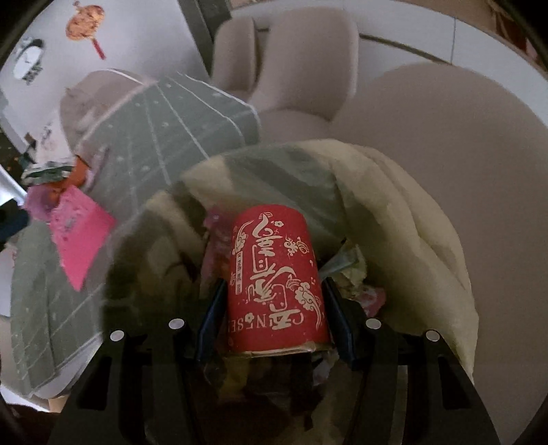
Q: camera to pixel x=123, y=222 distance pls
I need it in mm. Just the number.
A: 191
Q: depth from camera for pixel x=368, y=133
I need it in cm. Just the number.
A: 13.5
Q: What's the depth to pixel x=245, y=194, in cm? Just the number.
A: 14.2
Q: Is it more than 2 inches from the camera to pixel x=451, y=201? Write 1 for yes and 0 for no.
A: 1
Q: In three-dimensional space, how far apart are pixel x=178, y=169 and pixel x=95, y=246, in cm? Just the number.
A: 13.6
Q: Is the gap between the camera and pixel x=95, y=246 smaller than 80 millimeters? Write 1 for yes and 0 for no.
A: 0
